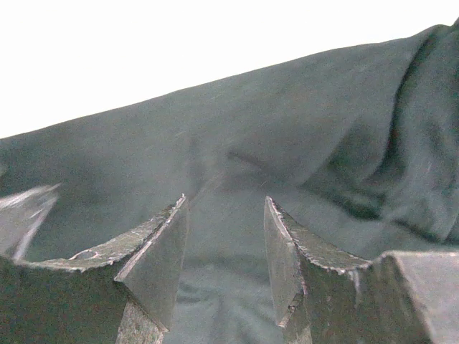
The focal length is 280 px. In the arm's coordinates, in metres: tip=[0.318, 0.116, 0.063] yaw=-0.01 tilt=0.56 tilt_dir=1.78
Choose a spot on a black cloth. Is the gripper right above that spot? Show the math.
Black cloth: pixel (345, 134)
Spot straight below the gripper: (239, 171)
Gap right in the image ≈ 0.070 m
Gap up in the image ≈ 0.029 m
Image right, in the arm's axes = (cos(yaw), sin(yaw)) = (cos(-0.01), sin(-0.01)) = (1.000, -0.010)
Image up, in the arm's axes = (-sin(yaw), cos(yaw)) = (0.010, 1.000)
Move = gap right · image right + gap up · image up = 0.070 · (1.000, -0.010) + 0.029 · (0.010, 1.000) = (0.070, 0.028) m
Goal = tip + move = (0.318, 0.116) + (0.070, 0.028) = (0.388, 0.144) m
Length of the move = √(0.070² + 0.028²) = 0.075 m
Lined up (within 0.02 m)? 0.075 ≥ 0.02, so no
